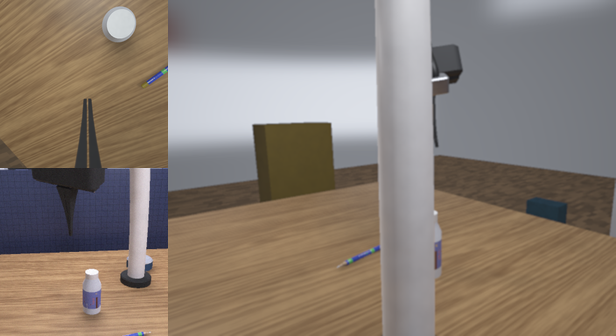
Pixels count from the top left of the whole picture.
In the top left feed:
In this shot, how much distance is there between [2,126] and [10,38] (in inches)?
8.74

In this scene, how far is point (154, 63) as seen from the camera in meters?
0.265

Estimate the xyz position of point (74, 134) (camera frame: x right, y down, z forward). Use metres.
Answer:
(-0.023, 0.119, 0.348)

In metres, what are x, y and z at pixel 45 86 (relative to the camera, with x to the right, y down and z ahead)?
(-0.082, 0.006, 0.315)

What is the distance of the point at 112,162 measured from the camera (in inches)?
14.20

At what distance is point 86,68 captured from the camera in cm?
28.7

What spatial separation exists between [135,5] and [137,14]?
0.015 metres

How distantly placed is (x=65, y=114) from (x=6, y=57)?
0.174 meters

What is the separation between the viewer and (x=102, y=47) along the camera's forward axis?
27.0 centimetres

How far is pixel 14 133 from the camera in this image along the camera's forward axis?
0.375 m

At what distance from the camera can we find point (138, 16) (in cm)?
24.4

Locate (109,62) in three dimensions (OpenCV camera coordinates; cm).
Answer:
(4.9, -4.1, 27.7)

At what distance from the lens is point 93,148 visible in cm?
6.1

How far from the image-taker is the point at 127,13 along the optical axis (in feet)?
0.513

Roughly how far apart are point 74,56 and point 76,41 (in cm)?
2.8

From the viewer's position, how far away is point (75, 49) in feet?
0.913
